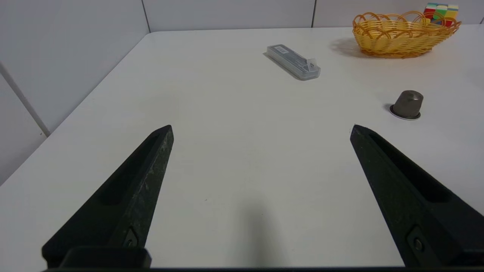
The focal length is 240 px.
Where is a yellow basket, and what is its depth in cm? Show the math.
Location: (399, 38)
Opposite edges: (354, 36), (453, 33)
Size in pixels = sqrt((453 - 354)^2 + (36 - 33)^2) = 99 px
Actual size: about 16.7 cm
Depth = focal length * actual size / size in pixels = 240 * 16.7 / 99 = 40.5 cm
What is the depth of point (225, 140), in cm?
28.9
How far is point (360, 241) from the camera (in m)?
0.193
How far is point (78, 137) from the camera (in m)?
0.302
